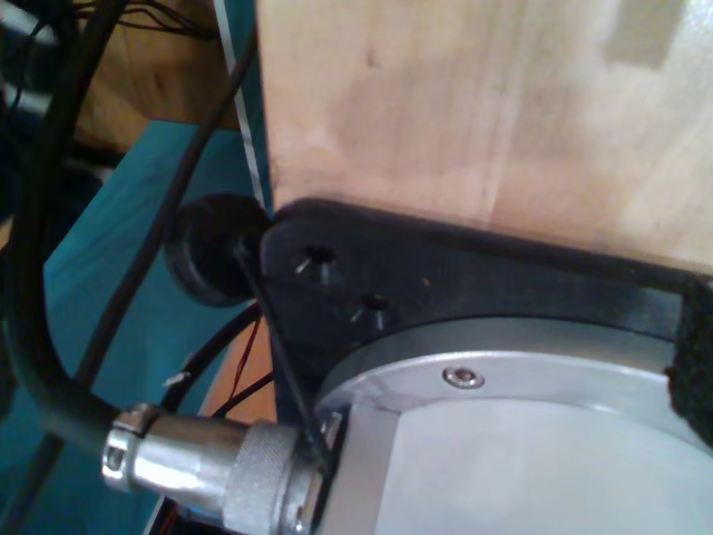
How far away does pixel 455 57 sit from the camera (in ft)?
0.337

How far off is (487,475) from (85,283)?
1029 mm

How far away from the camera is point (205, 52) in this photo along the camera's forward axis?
1.137m

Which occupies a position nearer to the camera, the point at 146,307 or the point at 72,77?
the point at 72,77

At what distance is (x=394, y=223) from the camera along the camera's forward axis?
0.420 feet

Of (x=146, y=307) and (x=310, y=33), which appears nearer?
(x=310, y=33)

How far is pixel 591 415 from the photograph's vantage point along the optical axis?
5.18 inches

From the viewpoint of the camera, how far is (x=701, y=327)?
0.122m

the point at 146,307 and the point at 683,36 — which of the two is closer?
the point at 683,36

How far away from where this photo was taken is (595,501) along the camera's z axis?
12.1 centimetres

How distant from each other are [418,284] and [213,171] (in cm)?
99.9

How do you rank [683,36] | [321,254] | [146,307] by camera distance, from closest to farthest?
[683,36] < [321,254] < [146,307]

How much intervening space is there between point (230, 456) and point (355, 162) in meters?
0.073

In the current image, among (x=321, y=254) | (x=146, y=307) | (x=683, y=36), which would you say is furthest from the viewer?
(x=146, y=307)

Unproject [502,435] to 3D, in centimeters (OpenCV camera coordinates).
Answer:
(2.9, 3.1, 13.1)

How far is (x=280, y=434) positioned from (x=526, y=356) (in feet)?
0.197

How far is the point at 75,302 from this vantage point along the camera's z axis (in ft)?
3.388

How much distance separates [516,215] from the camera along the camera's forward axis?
122 mm

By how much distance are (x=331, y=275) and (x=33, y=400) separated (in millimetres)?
84

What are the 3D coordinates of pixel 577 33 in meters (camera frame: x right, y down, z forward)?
(0.031, -0.033, 0.096)

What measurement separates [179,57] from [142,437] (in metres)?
1.109

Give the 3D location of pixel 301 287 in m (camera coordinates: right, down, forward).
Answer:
(-0.011, 0.003, 0.144)

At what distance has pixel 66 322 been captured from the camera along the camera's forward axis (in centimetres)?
100.9
